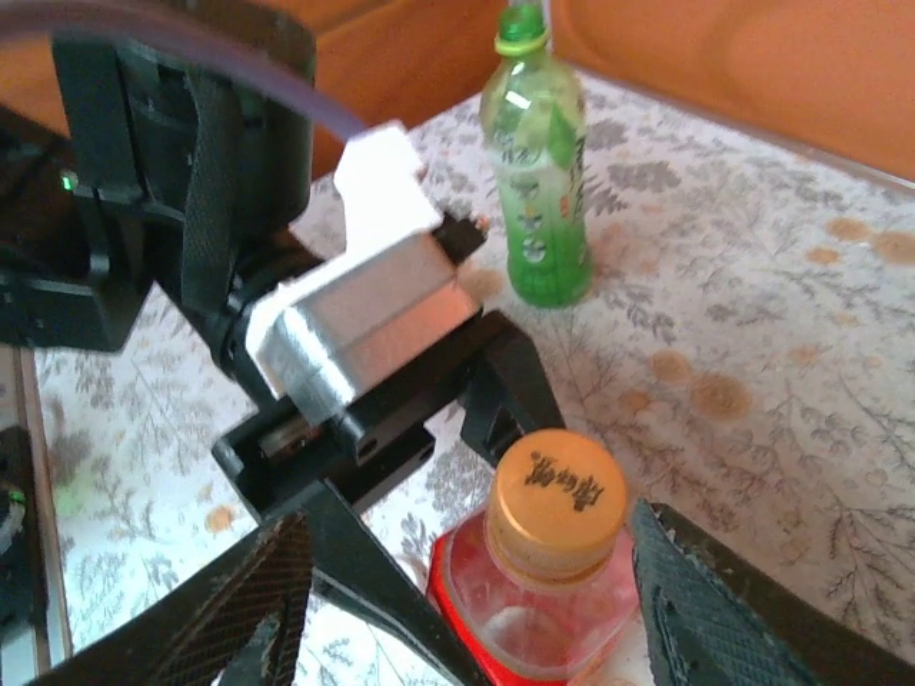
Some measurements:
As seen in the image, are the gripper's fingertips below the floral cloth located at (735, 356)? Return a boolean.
True.
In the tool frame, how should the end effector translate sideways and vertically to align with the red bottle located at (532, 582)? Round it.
The in-plane displacement from the gripper axis to the red bottle located at (532, 582) amounts to 1cm to the right and 3cm down.
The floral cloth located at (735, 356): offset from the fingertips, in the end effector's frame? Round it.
The gripper should go 19cm to the right, 11cm down and 28cm forward.
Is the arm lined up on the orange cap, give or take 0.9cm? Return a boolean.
false
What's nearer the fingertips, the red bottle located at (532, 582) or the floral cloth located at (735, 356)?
Should be the red bottle.
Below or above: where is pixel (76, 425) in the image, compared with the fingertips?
In the image, pixel (76, 425) is above the fingertips.
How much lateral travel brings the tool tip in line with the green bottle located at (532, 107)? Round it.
Just about 4cm to the right.
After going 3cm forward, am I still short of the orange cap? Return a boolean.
false
